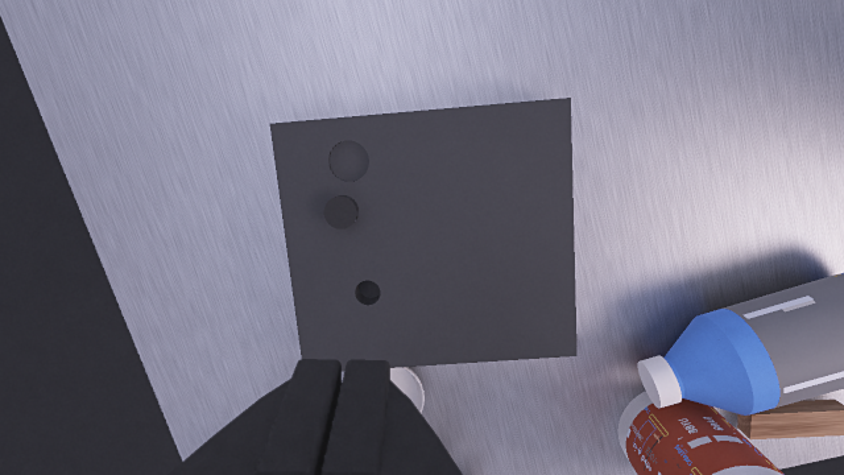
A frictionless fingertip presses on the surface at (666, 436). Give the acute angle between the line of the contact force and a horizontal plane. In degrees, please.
0
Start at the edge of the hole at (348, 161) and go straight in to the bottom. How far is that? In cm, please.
0.3
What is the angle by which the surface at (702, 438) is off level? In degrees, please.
90
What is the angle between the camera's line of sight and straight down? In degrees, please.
11
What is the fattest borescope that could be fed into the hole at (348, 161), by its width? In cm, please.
2.4
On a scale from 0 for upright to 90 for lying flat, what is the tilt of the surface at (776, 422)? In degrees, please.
90
